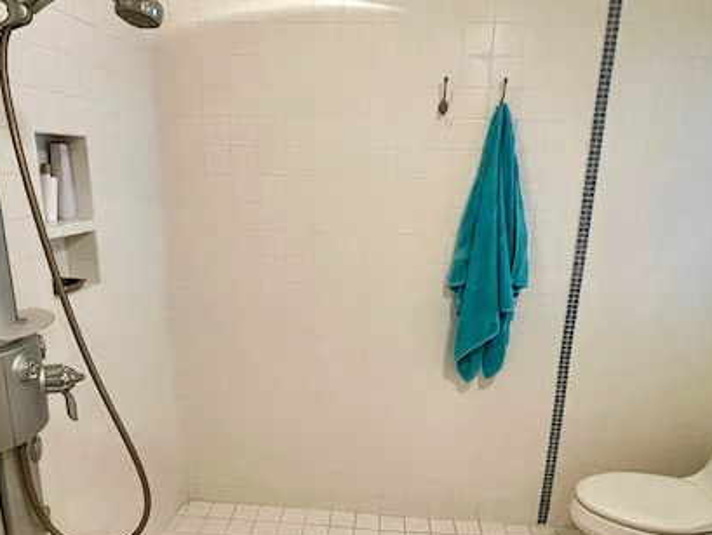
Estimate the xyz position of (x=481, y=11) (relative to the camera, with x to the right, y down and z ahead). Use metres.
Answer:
(0.43, -0.87, 1.96)

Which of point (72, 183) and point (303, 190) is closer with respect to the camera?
point (72, 183)

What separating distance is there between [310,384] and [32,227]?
49.5 inches

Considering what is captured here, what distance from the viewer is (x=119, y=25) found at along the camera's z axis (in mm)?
1782

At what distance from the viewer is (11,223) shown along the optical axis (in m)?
1.25

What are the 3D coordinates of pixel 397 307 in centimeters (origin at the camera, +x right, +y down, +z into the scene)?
(17, 17, 216)

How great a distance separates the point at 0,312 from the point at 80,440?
0.63 m

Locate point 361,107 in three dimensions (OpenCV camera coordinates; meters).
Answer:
(0.02, -0.58, 2.05)

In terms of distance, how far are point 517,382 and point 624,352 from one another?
426mm

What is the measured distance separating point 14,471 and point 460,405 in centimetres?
163

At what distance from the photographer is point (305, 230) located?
2.13 meters

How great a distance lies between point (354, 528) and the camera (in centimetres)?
223

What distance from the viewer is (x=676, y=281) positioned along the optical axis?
2.08 metres

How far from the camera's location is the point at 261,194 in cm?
211

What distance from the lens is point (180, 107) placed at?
2.08m

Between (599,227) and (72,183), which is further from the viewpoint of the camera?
(599,227)

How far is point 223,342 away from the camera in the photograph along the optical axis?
224 centimetres

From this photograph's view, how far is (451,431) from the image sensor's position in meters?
2.24

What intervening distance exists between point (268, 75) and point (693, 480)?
2159mm

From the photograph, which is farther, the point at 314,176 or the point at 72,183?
the point at 314,176

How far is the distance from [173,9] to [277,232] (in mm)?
873
